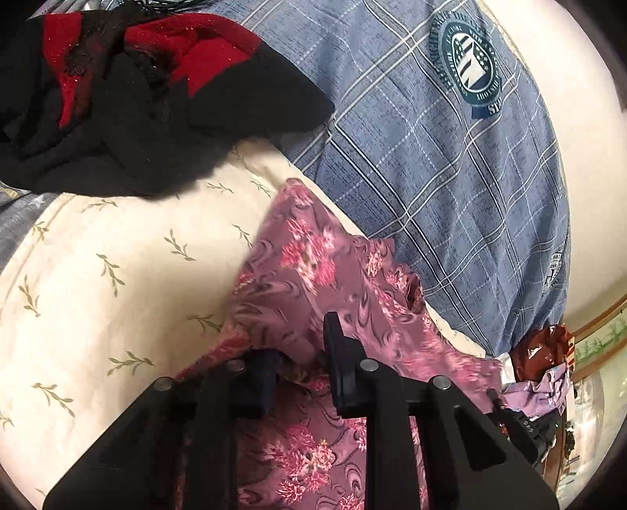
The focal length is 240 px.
- camera depth of the spot at (371, 202): 11.0in
- further back: the spot at (490, 235) or the spot at (220, 191): the spot at (490, 235)
- the spot at (335, 123) camera range: 8.9in
- range to the spot at (170, 199): 6.0in
- camera range to the spot at (145, 251): 4.8in
- 3D dist the spot at (371, 202) to the spot at (335, 123): 4.1in
- lens-to-spot at (428, 219) distance: 10.7in
- the spot at (145, 251) to the spot at (220, 191) dist: 3.4in
